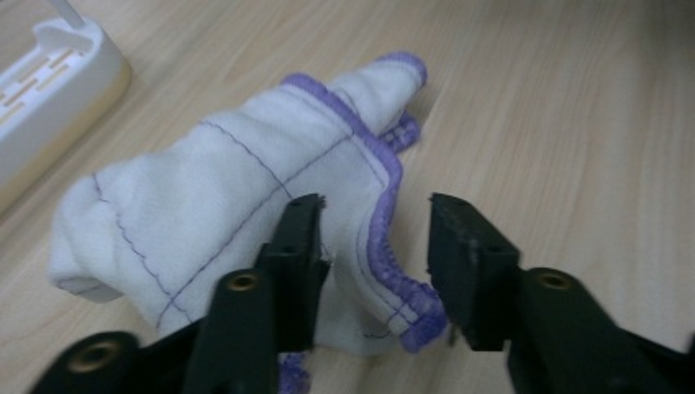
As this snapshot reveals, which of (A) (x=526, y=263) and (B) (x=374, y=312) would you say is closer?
(B) (x=374, y=312)

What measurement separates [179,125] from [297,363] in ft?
0.452

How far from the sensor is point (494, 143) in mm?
157

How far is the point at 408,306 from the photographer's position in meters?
0.091

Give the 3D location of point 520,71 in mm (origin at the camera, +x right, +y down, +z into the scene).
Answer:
(86, -62, 176)

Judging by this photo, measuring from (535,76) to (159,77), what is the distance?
0.674 feet

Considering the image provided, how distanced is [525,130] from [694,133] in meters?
0.066

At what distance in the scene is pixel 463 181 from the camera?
0.149 meters

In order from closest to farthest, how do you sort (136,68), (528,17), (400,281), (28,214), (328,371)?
1. (400,281)
2. (328,371)
3. (28,214)
4. (528,17)
5. (136,68)

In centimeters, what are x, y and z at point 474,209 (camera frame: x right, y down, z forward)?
(3.2, 0.3, 9.0)

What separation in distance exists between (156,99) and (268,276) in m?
0.174

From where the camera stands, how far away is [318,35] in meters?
0.209

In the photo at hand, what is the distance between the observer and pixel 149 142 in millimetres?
183

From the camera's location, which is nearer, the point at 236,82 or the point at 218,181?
the point at 218,181

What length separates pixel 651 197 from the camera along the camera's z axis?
136 mm

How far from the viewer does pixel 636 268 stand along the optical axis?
0.124m

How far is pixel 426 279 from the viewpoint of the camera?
130 mm

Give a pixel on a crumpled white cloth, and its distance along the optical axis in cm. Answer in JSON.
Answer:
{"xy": [238, 197], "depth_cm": 10.1}
